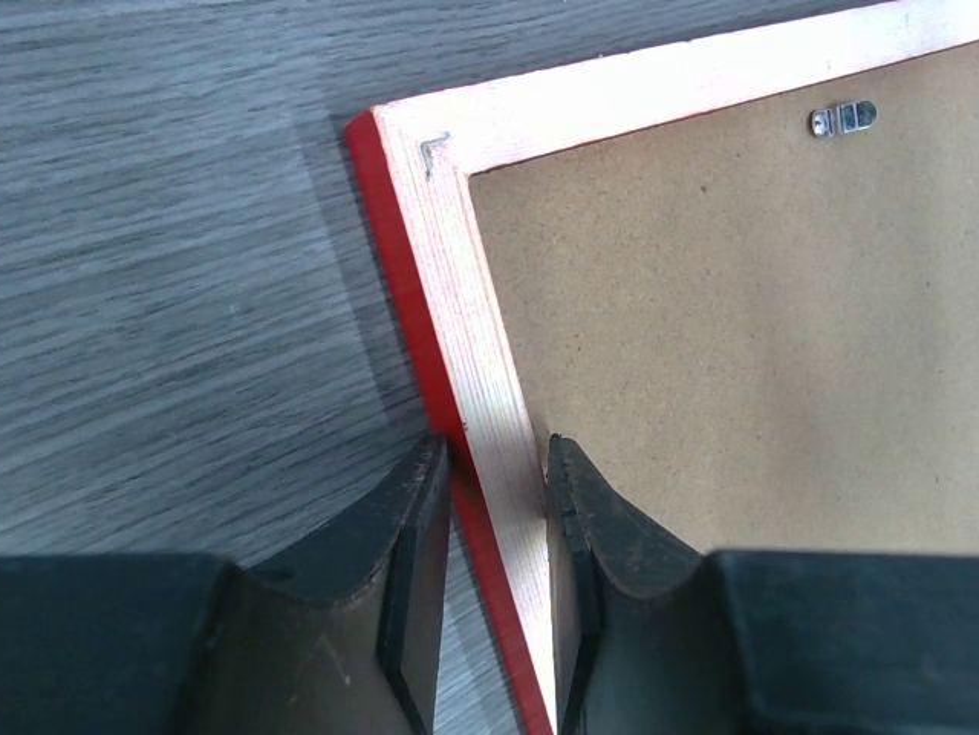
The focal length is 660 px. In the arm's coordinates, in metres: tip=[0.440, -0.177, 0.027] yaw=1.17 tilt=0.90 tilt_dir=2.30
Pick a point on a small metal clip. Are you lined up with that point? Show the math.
Small metal clip: at (849, 118)
Where the gripper would land, going straight down: (493, 451)
Error right in the image ≈ 0.110 m
Error up in the image ≈ 0.087 m
Image right, in the arm's axes = (cos(yaw), sin(yaw)) = (cos(1.17), sin(1.17)) = (0.390, 0.921)
Image up, in the arm's axes = (-sin(yaw), cos(yaw)) = (-0.921, 0.390)
Move = error right × image right + error up × image up = 0.110 × (0.390, 0.921) + 0.087 × (-0.921, 0.390) = (-0.037, 0.135) m
Target = tip + move = (0.440, -0.177) + (-0.037, 0.135) = (0.403, -0.042) m
Distance to move = √((-0.037)² + 0.135²) = 0.140 m
Lined up (within 0.02 m)? 0.140 ≥ 0.02, so no
